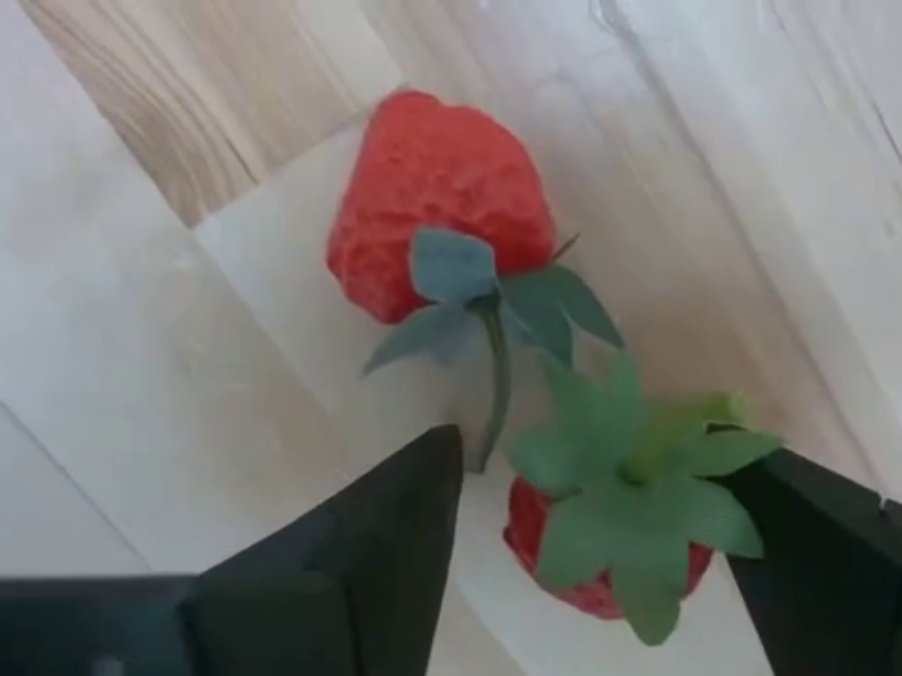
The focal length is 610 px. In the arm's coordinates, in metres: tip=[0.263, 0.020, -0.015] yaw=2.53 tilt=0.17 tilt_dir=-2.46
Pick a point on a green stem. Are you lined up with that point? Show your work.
Green stem: pixel (498, 376)
Going straight down, the gripper lands at: (583, 445)
Offset right in the picture ~ -0.016 m
Offset up in the picture ~ 0.014 m
Picture right, in the arm's axes = (cos(yaw), sin(yaw)) = (cos(2.53), sin(2.53)) = (-0.819, 0.574)
Picture up, in the arm's axes = (-sin(yaw), cos(yaw)) = (-0.574, -0.819)
Move = offset right * picture right + offset up * picture up = -0.016 * (-0.819, 0.574) + 0.014 * (-0.574, -0.819) = (0.005, -0.021) m
Target = tip + move = (0.263, 0.020) + (0.005, -0.021) = (0.268, -0.001) m
Distance to move = sqrt(0.005**2 + (-0.021)**2) = 0.022 m
Lined up (within 0.02 m)? 0.022 >= 0.02, so no
